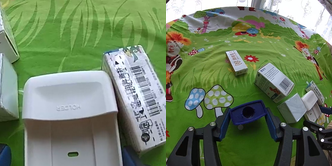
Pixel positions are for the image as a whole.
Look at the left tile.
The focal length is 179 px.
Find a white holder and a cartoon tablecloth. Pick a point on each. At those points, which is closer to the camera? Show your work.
White holder: pixel (72, 133), depth ≈ 12.5 cm
Cartoon tablecloth: pixel (92, 14), depth ≈ 17.4 cm
Comparison: 12.5 < 17.4
Closer: white holder
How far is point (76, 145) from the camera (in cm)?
12.3
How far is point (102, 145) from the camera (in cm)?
11.7
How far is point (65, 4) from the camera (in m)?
0.186
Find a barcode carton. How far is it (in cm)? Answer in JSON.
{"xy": [143, 98], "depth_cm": 10.7}
